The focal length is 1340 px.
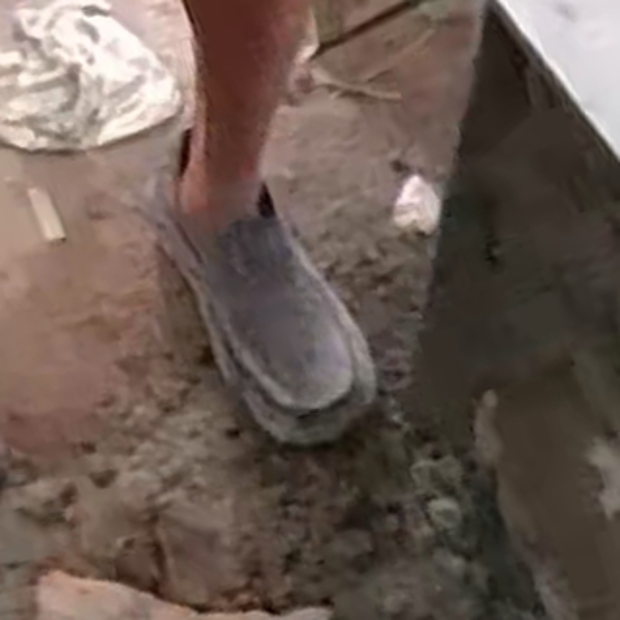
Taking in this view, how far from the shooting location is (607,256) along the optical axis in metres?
0.672

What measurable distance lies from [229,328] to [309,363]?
0.198 feet

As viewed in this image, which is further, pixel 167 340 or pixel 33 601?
pixel 167 340

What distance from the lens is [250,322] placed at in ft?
2.966

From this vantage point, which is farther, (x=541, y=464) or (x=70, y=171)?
(x=70, y=171)

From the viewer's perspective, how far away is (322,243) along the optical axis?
1.021 meters

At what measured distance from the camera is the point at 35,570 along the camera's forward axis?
2.682 ft

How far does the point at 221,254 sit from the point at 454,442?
0.204 metres

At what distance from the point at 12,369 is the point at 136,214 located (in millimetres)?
186

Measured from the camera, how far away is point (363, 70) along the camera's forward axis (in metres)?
1.173

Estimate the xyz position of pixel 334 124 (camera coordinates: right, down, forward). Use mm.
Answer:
(20, -155, 1120)

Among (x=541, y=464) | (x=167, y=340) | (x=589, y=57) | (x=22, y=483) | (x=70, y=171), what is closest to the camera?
(x=589, y=57)

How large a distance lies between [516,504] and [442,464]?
59 mm

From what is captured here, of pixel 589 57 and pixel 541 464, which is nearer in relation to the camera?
pixel 589 57

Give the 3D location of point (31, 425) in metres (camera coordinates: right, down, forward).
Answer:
(-0.186, 0.077, 0.897)

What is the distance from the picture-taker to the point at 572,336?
27.69 inches

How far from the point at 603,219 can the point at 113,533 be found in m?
0.374

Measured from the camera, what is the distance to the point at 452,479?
0.850 metres

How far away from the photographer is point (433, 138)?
1169 millimetres

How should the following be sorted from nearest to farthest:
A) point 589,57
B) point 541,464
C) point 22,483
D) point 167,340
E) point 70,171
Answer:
point 589,57, point 541,464, point 22,483, point 167,340, point 70,171

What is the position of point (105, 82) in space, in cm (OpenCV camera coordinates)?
(-17.4, -19.4, 112.6)

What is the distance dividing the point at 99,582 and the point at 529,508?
10.28 inches

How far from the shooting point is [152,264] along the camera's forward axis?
1012 millimetres
